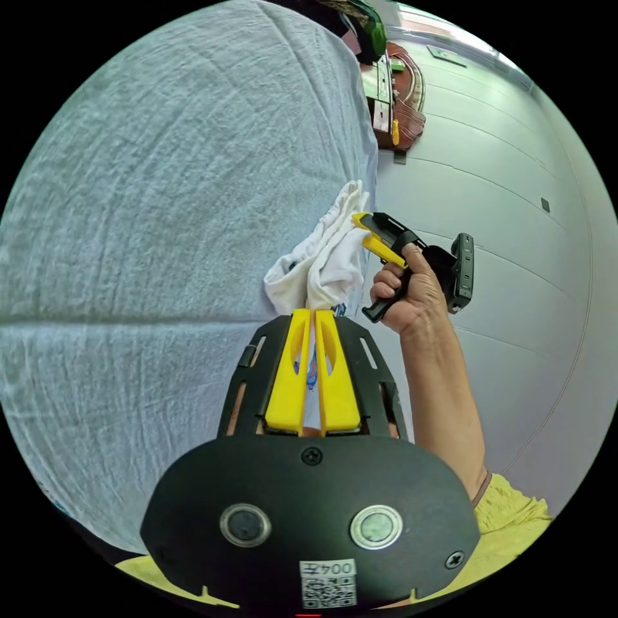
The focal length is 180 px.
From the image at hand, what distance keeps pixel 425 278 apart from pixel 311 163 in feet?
0.620

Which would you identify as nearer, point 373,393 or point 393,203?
point 373,393

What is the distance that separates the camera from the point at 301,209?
18.2 centimetres

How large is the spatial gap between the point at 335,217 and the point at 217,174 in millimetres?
196

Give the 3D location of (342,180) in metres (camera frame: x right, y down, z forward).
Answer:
(0.060, -0.248, 0.279)

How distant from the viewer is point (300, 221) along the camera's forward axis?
0.610ft

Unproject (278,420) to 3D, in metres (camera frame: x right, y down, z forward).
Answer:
(-0.012, 0.039, 0.061)

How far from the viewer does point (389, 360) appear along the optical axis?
1.213 m

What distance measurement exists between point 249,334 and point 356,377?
108mm

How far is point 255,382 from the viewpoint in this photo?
7.3 centimetres

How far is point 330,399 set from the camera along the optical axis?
0.225ft

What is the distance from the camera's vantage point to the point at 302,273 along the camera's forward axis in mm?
178

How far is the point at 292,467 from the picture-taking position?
0.140 ft

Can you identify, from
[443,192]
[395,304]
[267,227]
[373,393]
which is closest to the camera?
[373,393]

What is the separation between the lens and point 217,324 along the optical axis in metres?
0.115

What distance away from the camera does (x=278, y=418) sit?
0.061m

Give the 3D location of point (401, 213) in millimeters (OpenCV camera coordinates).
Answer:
(606, -678, 1015)

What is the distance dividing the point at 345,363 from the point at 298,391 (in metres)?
0.026

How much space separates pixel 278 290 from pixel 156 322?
0.104 m

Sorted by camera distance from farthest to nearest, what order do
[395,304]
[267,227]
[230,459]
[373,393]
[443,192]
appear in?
[443,192]
[395,304]
[267,227]
[373,393]
[230,459]

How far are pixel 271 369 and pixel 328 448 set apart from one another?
0.138 ft

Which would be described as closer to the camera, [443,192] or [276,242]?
[276,242]
